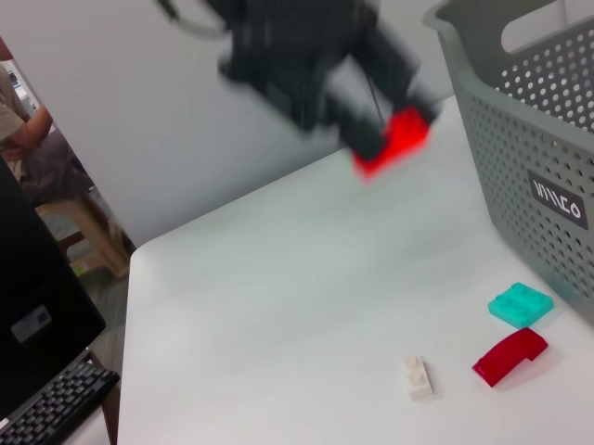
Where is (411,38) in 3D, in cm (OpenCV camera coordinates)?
(13.9, -23.9, 72.0)

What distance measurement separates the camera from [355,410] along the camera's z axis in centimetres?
38.5

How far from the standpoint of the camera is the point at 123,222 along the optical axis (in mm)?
760

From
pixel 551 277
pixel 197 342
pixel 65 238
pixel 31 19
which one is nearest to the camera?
pixel 551 277

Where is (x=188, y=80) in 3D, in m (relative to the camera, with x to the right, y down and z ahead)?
(-0.139, -0.178, 0.690)

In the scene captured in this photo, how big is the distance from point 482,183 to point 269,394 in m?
0.235

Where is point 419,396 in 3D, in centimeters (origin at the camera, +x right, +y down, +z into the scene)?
(7.7, 11.3, 37.4)

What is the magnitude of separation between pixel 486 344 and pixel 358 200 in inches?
10.46

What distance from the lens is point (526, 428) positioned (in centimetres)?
32.8

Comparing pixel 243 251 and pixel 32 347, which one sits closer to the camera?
pixel 243 251

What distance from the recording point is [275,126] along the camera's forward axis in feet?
2.426

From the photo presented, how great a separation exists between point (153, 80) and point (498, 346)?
1.663 ft

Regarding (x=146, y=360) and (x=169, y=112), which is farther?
(x=169, y=112)

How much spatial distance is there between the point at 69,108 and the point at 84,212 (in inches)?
61.07

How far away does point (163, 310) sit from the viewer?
587mm

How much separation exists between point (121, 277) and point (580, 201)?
2.179 m

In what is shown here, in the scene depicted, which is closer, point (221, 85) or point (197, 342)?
point (197, 342)

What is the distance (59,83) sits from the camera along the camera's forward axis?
0.664m

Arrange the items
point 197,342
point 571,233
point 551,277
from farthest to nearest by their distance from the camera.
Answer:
point 197,342
point 551,277
point 571,233

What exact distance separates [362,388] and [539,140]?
203mm

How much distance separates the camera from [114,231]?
7.521 ft

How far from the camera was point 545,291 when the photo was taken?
40.9 centimetres

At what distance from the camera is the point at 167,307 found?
1.928 feet
